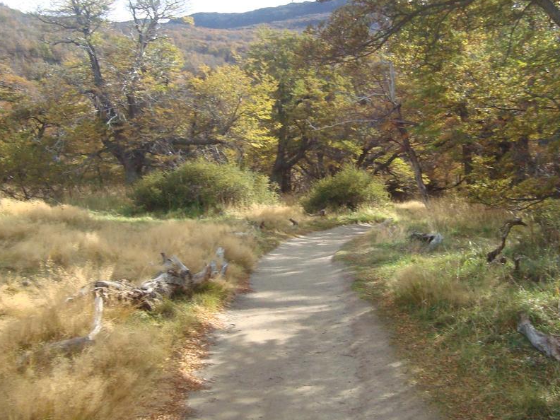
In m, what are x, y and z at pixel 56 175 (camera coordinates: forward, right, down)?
(21.93, -10.85, -1.70)

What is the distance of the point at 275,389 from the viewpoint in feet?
14.2

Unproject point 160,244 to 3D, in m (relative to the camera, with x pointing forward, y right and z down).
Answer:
(9.56, -2.50, 0.71)

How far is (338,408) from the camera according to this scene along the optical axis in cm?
394

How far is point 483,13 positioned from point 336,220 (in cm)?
1422

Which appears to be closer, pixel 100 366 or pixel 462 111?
pixel 100 366

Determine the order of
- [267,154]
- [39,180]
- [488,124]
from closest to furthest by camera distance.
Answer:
1. [488,124]
2. [39,180]
3. [267,154]

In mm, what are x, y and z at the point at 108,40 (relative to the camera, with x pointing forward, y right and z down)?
(27168, -10414, -10287)

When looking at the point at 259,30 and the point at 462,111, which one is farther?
the point at 259,30

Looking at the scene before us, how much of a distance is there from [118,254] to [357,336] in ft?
15.0

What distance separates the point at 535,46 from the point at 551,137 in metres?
1.93

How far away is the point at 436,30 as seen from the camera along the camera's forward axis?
25.7 ft

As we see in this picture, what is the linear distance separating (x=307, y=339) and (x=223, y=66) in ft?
77.4

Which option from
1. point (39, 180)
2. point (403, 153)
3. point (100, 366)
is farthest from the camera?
point (403, 153)

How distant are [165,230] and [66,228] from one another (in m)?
2.30

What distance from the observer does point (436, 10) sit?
739cm

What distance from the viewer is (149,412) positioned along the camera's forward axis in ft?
12.3

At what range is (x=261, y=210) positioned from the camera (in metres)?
18.9

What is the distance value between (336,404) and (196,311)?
289 cm

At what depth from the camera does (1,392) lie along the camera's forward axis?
3089mm

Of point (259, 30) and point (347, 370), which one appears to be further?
point (259, 30)

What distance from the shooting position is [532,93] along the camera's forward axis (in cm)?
876

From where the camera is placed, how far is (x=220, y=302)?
734 centimetres
